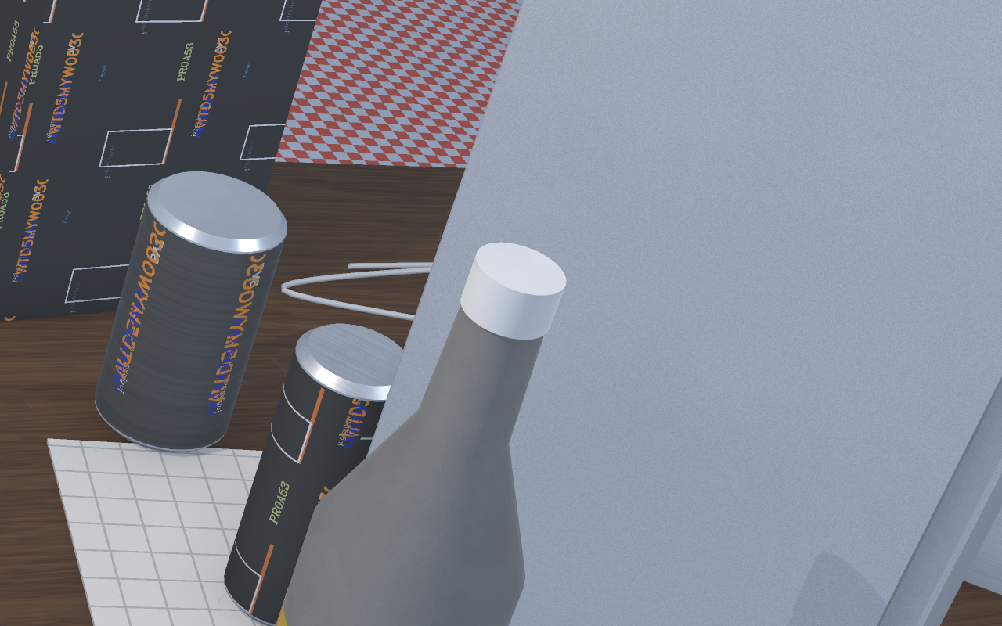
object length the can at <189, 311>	134 millimetres
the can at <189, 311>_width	64 millimetres
